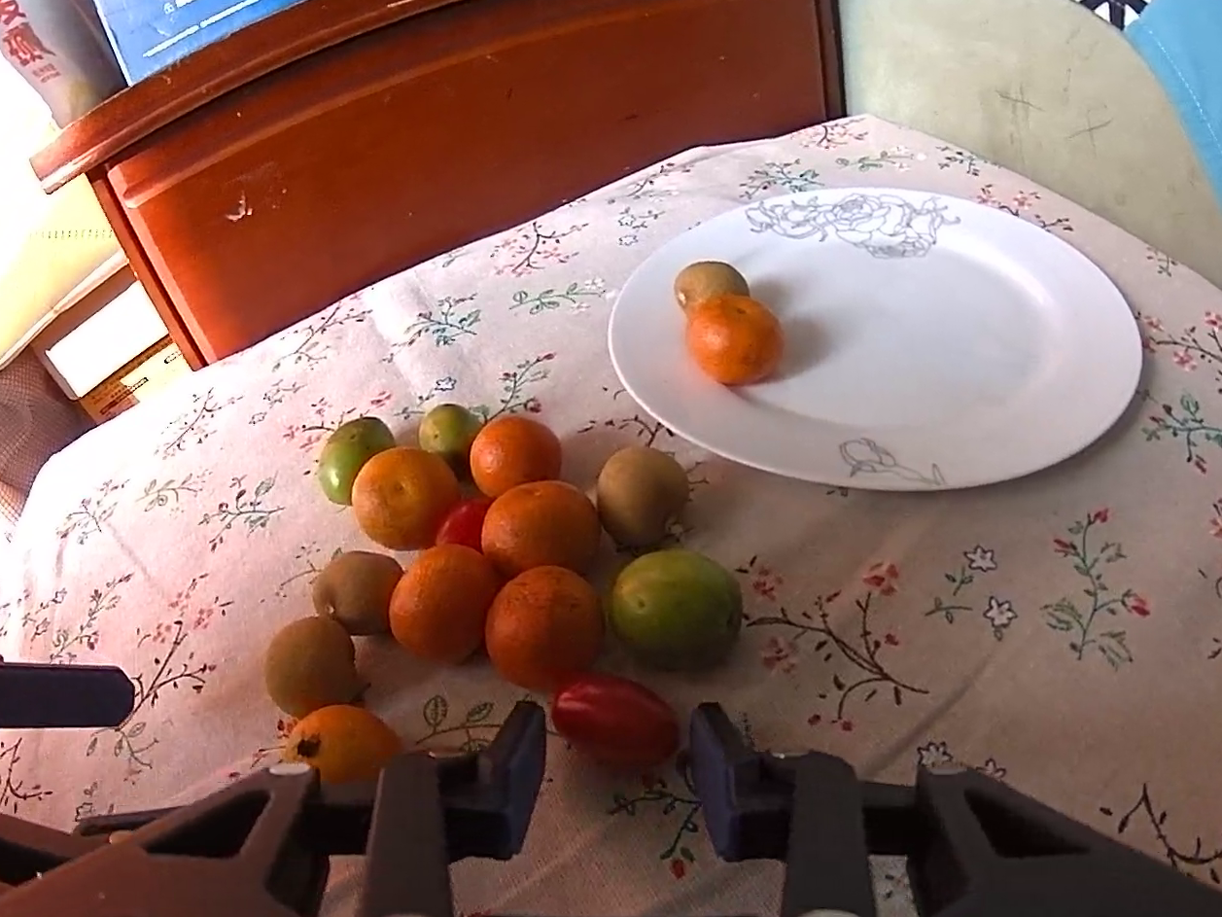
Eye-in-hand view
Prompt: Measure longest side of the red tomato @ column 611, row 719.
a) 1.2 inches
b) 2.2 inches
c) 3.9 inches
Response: a) 1.2 inches

